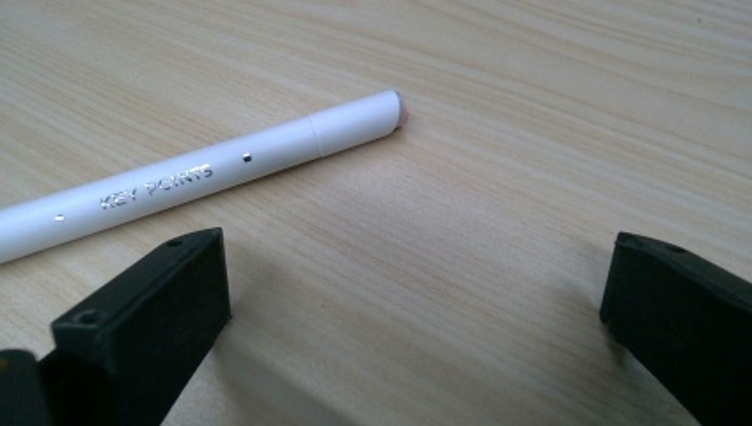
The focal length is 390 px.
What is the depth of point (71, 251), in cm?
10.4
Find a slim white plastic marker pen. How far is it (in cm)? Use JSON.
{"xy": [43, 222], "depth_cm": 9.6}
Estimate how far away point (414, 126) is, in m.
0.124
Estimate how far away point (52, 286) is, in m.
0.099
